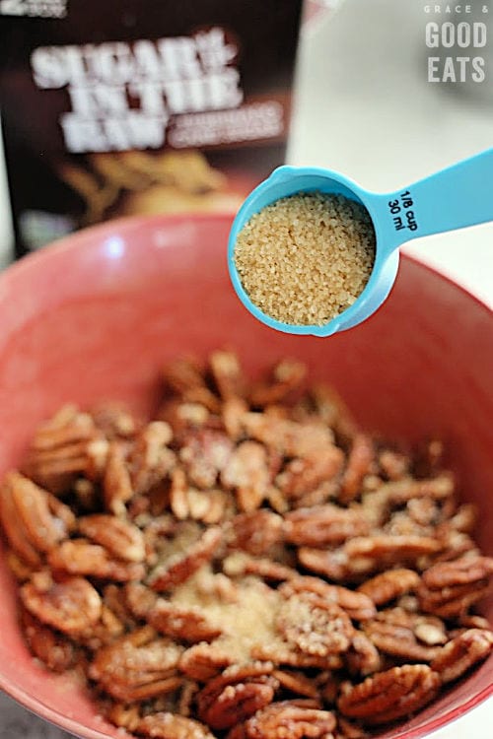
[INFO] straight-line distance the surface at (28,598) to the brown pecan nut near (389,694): 0.122 m
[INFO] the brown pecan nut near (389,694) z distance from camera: 0.408 m
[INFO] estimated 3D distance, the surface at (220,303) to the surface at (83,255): 0.058 m
